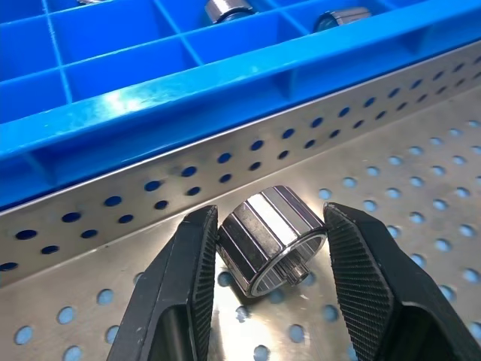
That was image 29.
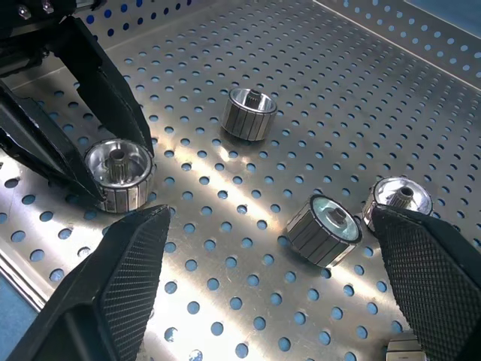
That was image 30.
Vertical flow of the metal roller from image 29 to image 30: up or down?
Up
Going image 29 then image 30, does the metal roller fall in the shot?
No
